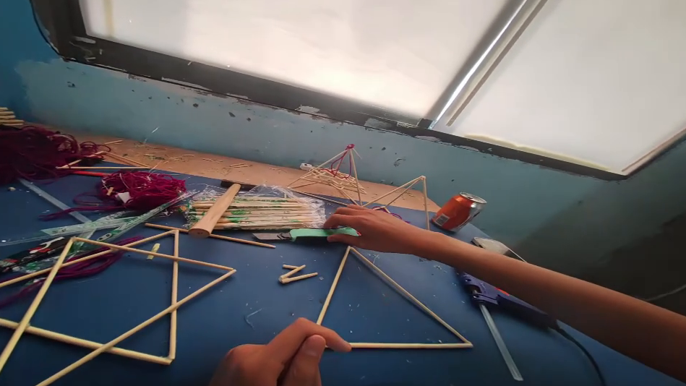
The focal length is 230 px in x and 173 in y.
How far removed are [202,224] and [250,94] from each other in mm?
512

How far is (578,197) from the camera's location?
1261mm

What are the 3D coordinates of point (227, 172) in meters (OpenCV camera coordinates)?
(-0.288, -0.068, 0.527)

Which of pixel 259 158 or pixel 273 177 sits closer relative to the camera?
pixel 273 177

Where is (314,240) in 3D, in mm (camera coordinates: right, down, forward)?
(-49, 104, 381)

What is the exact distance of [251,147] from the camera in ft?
2.18

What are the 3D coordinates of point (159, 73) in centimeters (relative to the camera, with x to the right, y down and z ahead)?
(-44.7, -39.0, 47.1)

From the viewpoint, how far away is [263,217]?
1.233ft

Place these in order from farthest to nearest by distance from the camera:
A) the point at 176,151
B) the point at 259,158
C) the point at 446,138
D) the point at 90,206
the point at 446,138 > the point at 259,158 > the point at 176,151 > the point at 90,206

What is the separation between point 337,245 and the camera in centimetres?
39.4

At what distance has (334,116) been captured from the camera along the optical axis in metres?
0.67

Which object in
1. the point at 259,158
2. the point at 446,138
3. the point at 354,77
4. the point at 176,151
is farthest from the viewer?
the point at 446,138

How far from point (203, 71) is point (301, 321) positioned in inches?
27.28

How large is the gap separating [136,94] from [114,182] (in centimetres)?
38.8

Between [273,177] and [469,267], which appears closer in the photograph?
[469,267]

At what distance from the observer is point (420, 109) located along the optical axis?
2.382ft

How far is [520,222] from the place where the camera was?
51.58 inches

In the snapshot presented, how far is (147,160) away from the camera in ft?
1.48

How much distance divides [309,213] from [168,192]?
24.1cm

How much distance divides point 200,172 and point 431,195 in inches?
33.37

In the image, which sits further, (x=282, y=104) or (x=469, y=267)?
(x=282, y=104)

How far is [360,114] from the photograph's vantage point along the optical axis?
0.69m

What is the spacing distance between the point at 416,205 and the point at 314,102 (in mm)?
485
